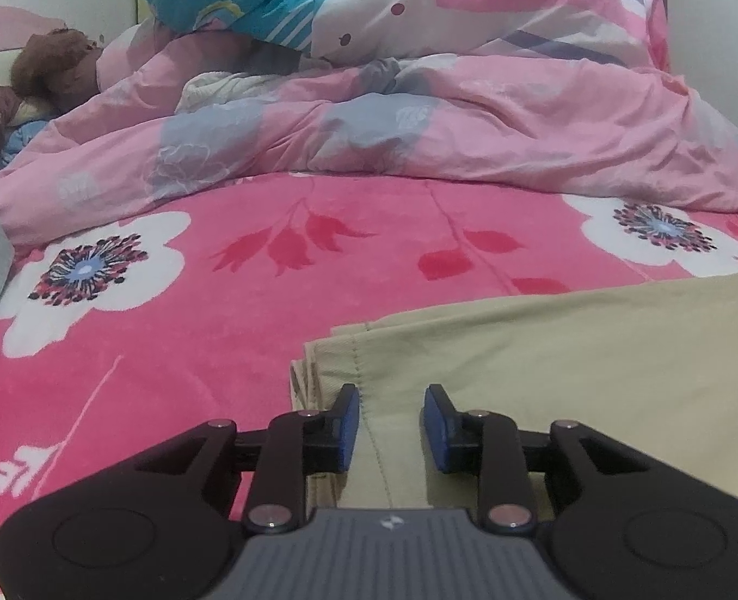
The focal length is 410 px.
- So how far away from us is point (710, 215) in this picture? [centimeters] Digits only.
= 41.1
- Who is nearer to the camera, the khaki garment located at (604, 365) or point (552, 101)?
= khaki garment located at (604, 365)
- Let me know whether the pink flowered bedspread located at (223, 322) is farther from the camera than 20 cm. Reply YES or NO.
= YES
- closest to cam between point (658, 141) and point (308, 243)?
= point (308, 243)
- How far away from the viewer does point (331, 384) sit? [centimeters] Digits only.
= 15.1
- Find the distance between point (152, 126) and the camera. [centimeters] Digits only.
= 43.2
